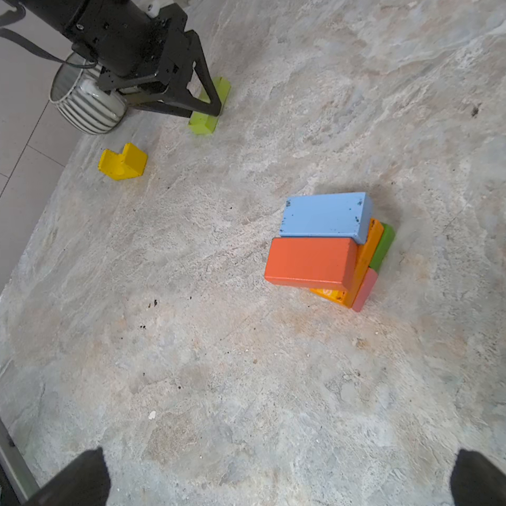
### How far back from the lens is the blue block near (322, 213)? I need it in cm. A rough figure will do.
approximately 24 cm

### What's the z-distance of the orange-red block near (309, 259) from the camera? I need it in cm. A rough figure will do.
approximately 23 cm

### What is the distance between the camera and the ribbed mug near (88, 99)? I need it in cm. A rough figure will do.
approximately 48 cm

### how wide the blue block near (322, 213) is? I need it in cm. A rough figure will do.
approximately 3 cm

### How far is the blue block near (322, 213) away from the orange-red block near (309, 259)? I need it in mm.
approximately 32 mm

